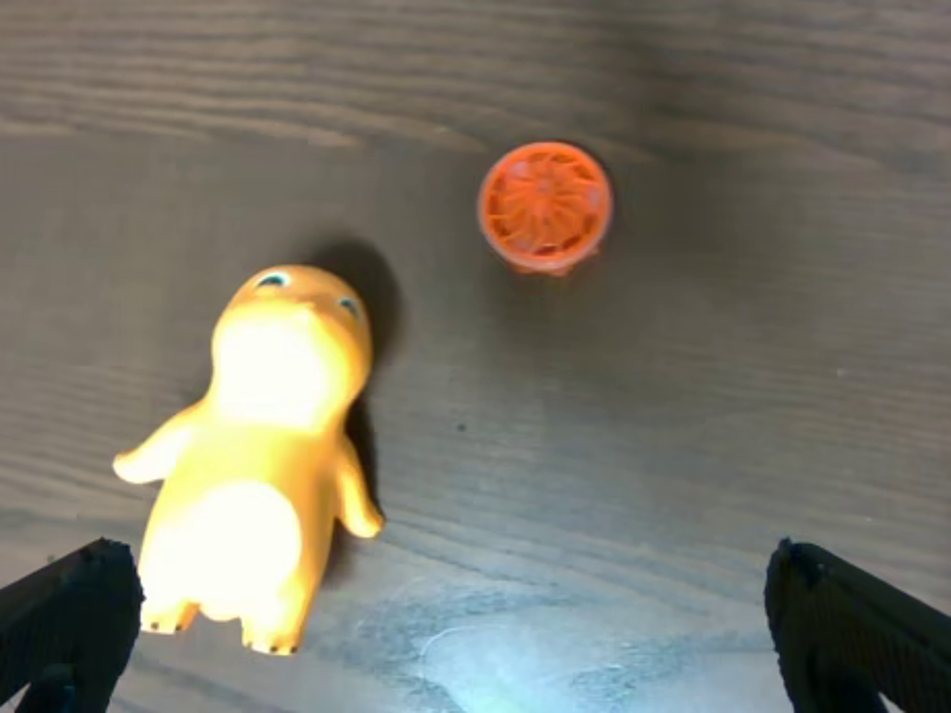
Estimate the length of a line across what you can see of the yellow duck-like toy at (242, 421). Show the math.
Real size ~ 12.5 cm
Endpoints: (235, 294), (257, 649)
Size in pixels = sqrt((257 - 235)**2 + (649 - 294)**2) = 356 px
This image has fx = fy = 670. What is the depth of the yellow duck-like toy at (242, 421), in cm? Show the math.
Distance = focal length * real size / size in pixels = 670 * 12.5 / 356 = 23.5 cm
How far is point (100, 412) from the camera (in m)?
0.315
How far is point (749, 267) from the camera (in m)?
0.269
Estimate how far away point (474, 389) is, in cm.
28.3
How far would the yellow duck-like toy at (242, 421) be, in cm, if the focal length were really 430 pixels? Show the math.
Distance = focal length * real size / size in pixels = 430 * 12.5 / 356 = 15.1 cm
